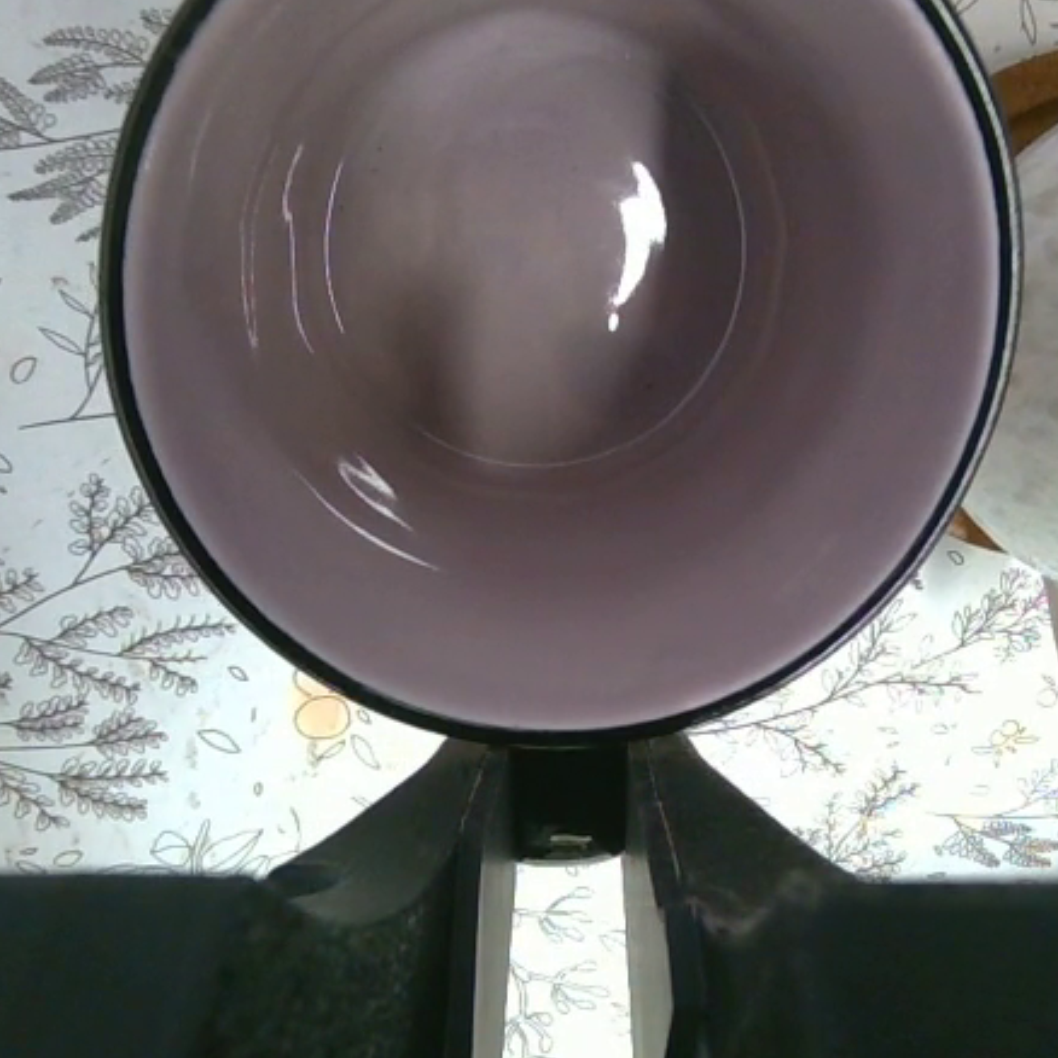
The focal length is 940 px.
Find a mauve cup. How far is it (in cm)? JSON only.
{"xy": [556, 329], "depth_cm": 12.9}
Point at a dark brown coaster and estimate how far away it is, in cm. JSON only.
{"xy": [1056, 83], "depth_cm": 19.4}
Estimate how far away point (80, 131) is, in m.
0.178
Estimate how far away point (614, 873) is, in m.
0.241
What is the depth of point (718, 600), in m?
0.108
